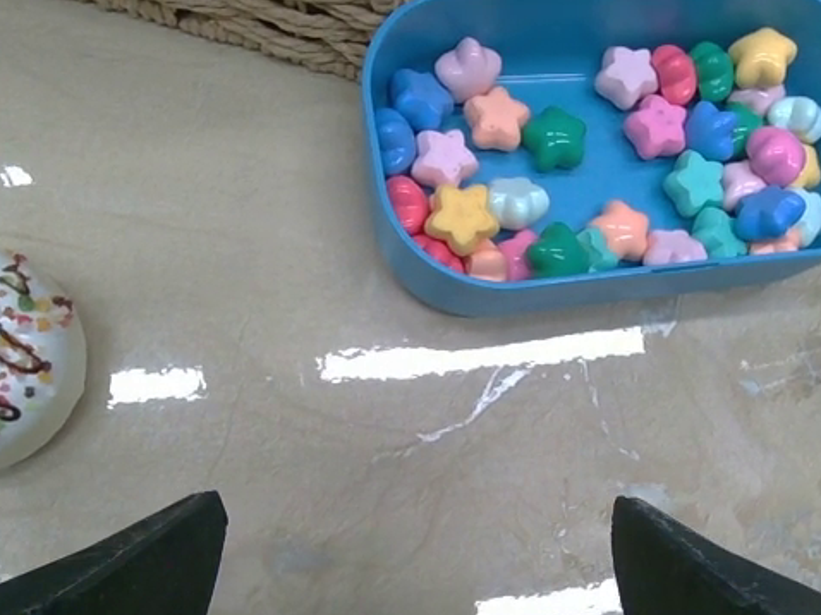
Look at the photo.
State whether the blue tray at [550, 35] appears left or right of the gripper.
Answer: right
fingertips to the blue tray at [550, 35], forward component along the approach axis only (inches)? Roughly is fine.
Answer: about 7in
